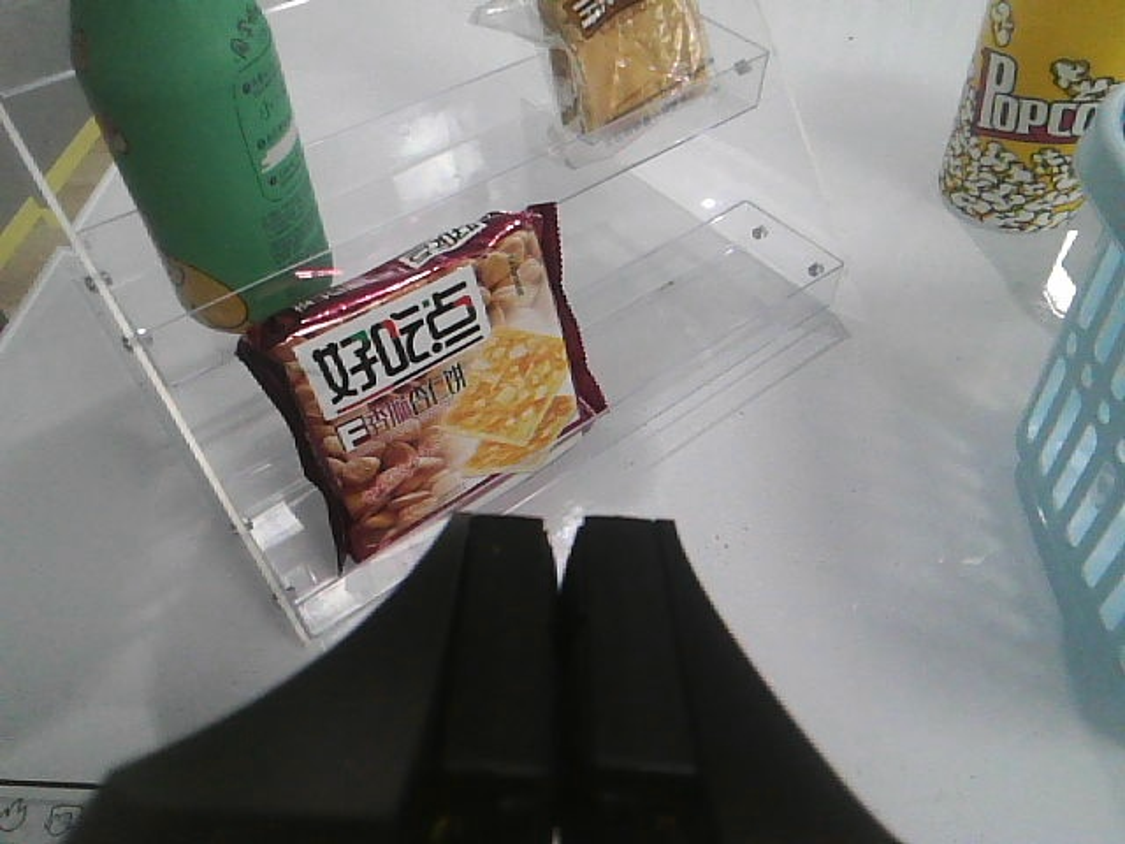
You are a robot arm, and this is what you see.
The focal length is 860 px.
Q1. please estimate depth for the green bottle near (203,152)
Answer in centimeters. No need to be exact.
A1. 30 centimeters

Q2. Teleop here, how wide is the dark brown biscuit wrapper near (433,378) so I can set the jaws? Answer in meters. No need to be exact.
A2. 0.14 meters

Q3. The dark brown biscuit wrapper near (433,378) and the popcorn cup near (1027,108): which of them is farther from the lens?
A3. the popcorn cup

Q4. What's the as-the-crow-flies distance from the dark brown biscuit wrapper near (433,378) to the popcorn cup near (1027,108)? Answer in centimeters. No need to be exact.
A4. 38 centimeters

